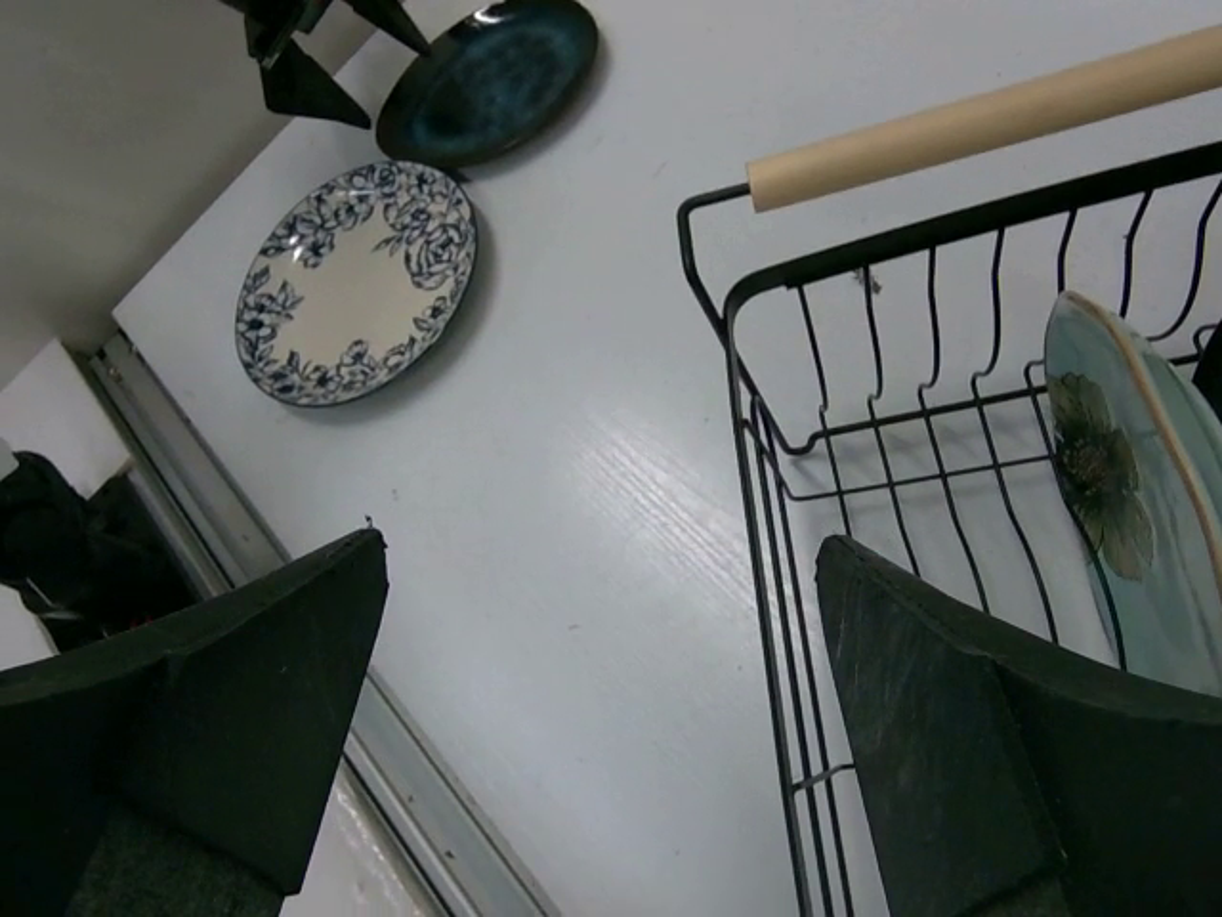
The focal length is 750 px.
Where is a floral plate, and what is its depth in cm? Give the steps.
Pixel: (354, 287)
Edge pixels: (255, 383), (455, 184)
Apparent size = sqrt((455 - 255)^2 + (383 - 184)^2) = 282 px
Physical size ≈ 21.5 cm
Depth = focal length * physical size / apparent size = 750 * 21.5 / 282 = 57.2 cm
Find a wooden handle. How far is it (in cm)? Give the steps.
Pixel: (1177, 67)
Edge pixels: (981, 95), (996, 147)
Apparent size = sqrt((996 - 981)^2 + (147 - 95)^2) = 54 px
Physical size ≈ 1.7 cm
Depth = focal length * physical size / apparent size = 750 * 1.7 / 54 = 23.6 cm
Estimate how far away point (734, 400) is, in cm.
29.0
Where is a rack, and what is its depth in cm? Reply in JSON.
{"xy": [884, 367], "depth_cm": 43.5}
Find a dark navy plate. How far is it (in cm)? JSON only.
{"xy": [499, 77], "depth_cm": 61.5}
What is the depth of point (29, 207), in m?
0.620
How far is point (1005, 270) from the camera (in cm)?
43.2
